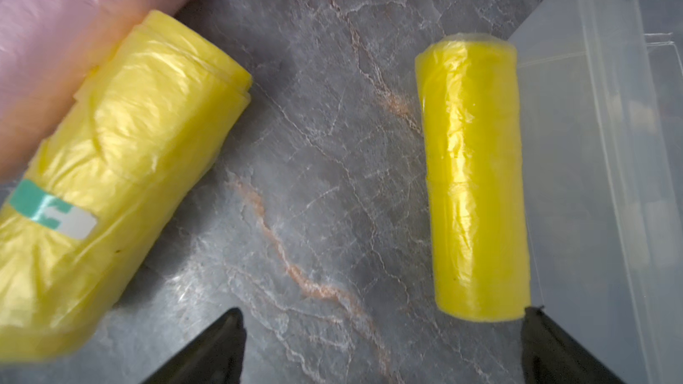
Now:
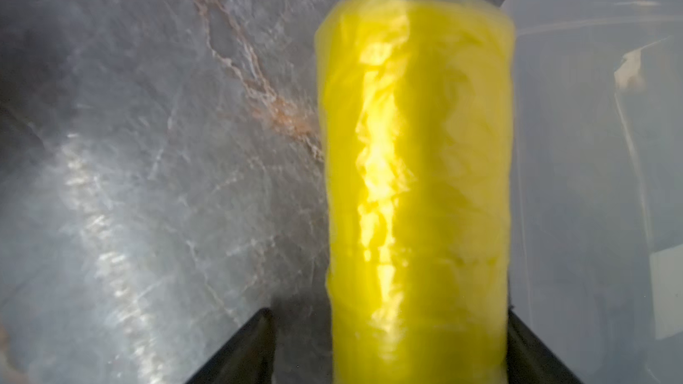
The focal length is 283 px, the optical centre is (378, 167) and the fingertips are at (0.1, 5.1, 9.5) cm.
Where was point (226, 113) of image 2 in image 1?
[366, 102]
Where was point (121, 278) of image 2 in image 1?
[313, 185]
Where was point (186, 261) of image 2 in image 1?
[345, 179]
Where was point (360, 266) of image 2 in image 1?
[448, 161]
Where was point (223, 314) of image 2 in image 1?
[362, 210]
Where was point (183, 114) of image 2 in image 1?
[345, 102]
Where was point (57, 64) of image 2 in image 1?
[291, 77]
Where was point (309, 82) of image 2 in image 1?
[407, 86]
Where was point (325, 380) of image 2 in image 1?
[416, 256]
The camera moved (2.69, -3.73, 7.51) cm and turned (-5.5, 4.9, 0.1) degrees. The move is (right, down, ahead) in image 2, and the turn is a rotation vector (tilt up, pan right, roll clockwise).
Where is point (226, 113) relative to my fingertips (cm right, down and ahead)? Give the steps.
Match in image 1: (366, 102)
Lens distortion: small
With the camera's turn undone = (366, 102) rotated by (5.5, -4.9, -0.1) degrees = (341, 72)
Shift in x = 341 - 226 = 115 px
Pixels from centre = 341 - 378 = -37 px
Depth = (focal length * move right - pixels from centre * move ahead) / shift = (283 * 2.69 - (-37) * 7.51) / 115 = (761.27 - (-277.87)) / 115 = 1039.14 / 115 = 9.0 cm
Right of the camera = (x - centre x) * depth / focal length = (226 - 378) * 9.0 / 283 = -4.8 cm
Down from the camera = (y - centre y) * depth / focal length = (113 - 167) * 9.0 / 283 = -1.7 cm
From the fingertips = (right, down, depth) - fingertips = (-4.8, -1.7, 9.0) - (0.1, 5.1, 9.5) = (-4.9, -6.8, -0.5) cm
Between the fingers? no
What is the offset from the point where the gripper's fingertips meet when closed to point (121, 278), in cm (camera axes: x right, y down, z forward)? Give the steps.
Match in image 1: (313, 185)
Lens distortion: small
With the camera's turn undone = (313, 185) rotated by (5.5, -4.9, -0.1) degrees = (287, 158)
Shift in x = 287 - 121 = 166 px
Pixels from centre = 287 - 378 = -91 px
Depth = (focal length * move right - pixels from centre * move ahead) / shift = (283 * 2.69 - (-91) * 7.51) / 166 = (761.27 - (-683.41)) / 166 = 1444.68 / 166 = 8.7 cm
Right of the camera: about -7.9 cm
Down from the camera: about 3.2 cm
From the fingertips = (right, down, depth) - fingertips = (-7.9, 3.2, 8.7) - (0.1, 5.1, 9.5) = (-8.0, -1.9, -0.8) cm
Between the fingers? no
